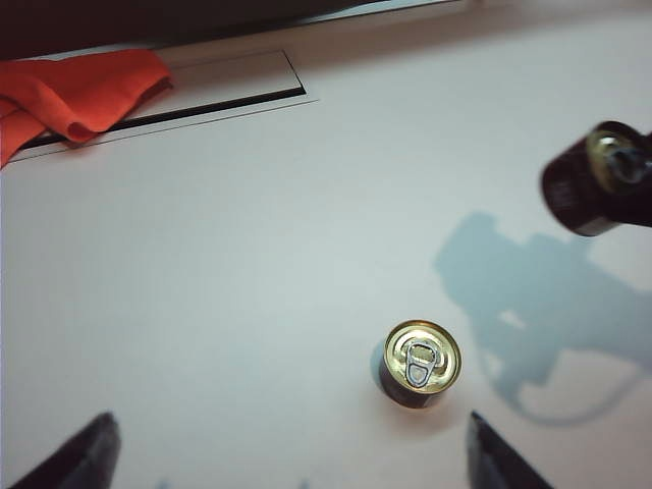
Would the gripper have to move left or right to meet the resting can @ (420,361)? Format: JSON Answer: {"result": "right"}
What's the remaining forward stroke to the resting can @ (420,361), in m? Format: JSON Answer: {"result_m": 0.179}
